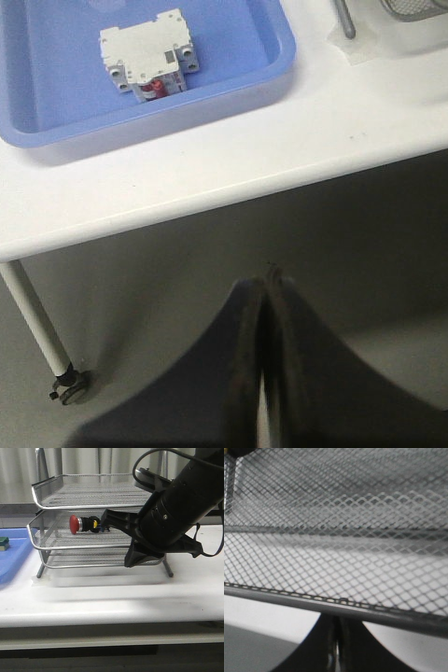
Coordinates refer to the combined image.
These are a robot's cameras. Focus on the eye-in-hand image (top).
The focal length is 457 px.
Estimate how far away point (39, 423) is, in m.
1.069
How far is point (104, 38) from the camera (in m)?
0.395
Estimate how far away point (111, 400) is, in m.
1.084
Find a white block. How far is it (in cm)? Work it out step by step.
Position in the image: (147, 63)
Opposite edges: (107, 71), (192, 45)
Size in pixels = √((192 - 107)² + (71 - 45)²) = 89 px
Real size ≈ 7.4 cm
Depth = focal length · real size / size in pixels = 457 · 7.4 / 89 = 38.0 cm
